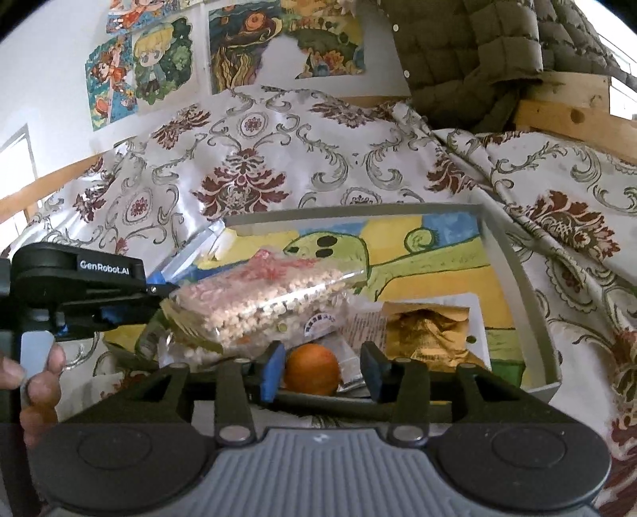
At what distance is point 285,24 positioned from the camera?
2.386ft

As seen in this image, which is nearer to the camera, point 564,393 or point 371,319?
point 564,393

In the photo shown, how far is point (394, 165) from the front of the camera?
0.475m

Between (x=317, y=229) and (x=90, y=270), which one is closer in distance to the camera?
(x=90, y=270)

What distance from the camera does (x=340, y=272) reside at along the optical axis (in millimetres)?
187

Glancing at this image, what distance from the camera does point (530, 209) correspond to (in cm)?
29.1

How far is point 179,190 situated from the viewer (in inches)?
17.48

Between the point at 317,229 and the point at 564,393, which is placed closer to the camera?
the point at 564,393

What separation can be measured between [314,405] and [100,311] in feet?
0.482

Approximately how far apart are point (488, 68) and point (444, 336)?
0.548 metres

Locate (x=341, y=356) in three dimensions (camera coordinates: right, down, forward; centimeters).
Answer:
(1.3, 5.5, 19.7)

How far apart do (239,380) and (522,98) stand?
0.658m

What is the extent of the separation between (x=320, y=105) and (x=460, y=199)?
0.381m

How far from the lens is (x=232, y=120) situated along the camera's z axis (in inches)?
21.72

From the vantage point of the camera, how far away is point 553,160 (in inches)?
11.79

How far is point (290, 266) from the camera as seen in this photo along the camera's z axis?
0.192m

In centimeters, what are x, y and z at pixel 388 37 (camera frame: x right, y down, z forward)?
(23.2, -83.4, 76.2)

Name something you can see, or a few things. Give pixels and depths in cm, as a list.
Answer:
- orange (313, 370): 15.0 cm
- gold packet (430, 330): 17.9 cm
- grey-rimmed tray (514, 263): 21.5 cm
